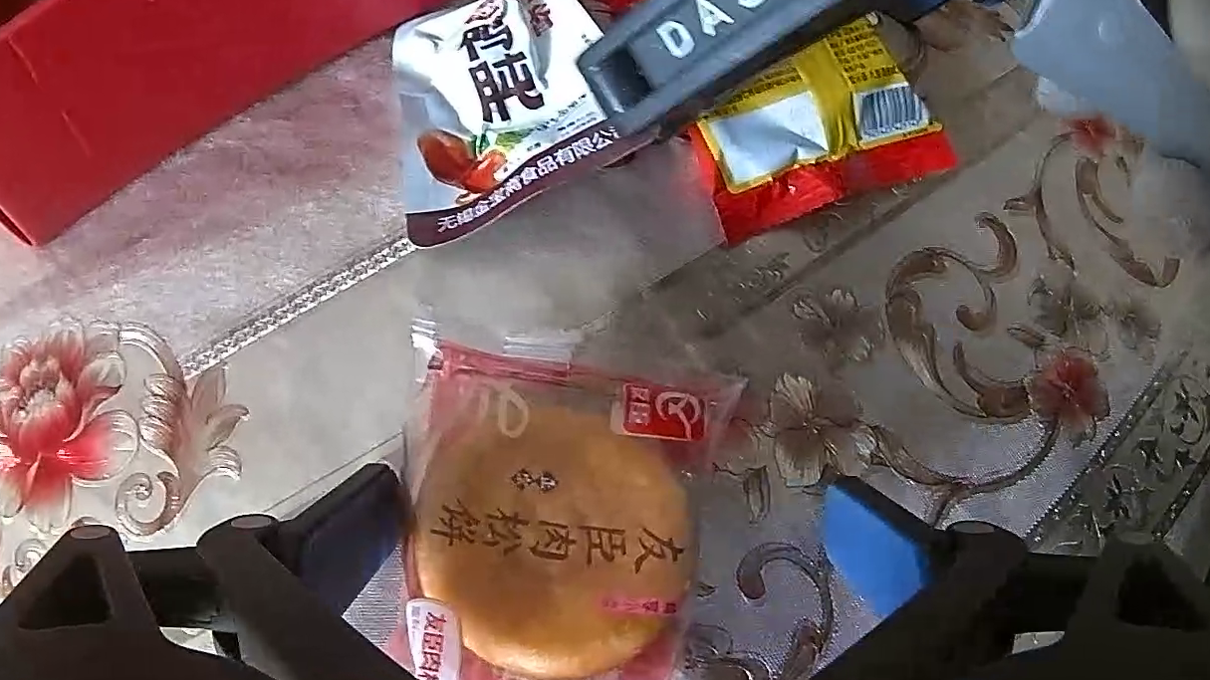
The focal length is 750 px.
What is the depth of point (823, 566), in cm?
15.6
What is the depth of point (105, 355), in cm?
16.1
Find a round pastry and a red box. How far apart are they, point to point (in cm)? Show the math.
Round pastry: pixel (555, 539), depth: about 13.1 cm
Red box: pixel (46, 103), depth: about 14.4 cm
Offset across the image: about 16.6 cm
Depth offset = 14.4 - 13.1 = 1.3 cm
Distance = sqrt(offset across the image^2 + depth offset^2) = sqrt(16.6^2 + 1.3^2) = 16.7 cm
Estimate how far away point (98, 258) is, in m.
0.174
